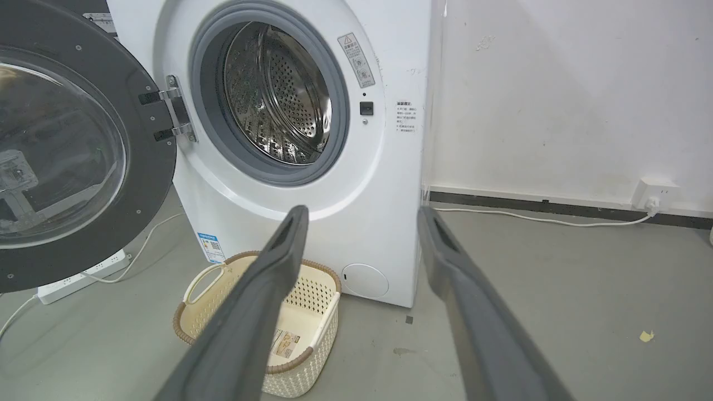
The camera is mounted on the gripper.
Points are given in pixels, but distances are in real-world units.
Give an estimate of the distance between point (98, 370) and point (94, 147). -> 19.6 in
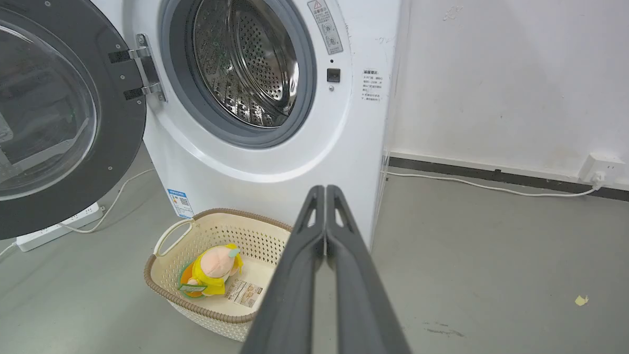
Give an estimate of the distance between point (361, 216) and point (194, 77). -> 19.2 in
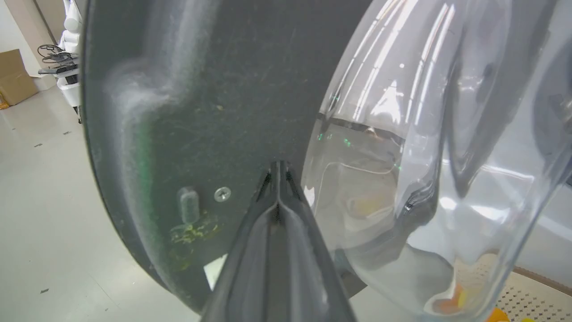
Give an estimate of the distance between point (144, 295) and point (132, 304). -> 1.3 in
